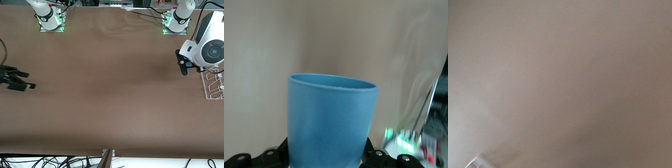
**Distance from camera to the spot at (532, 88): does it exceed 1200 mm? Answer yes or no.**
No.

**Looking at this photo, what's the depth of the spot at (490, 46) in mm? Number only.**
711

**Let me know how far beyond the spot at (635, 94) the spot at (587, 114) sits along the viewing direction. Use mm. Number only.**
95

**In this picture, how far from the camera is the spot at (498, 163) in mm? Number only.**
1024

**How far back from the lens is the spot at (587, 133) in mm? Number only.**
725

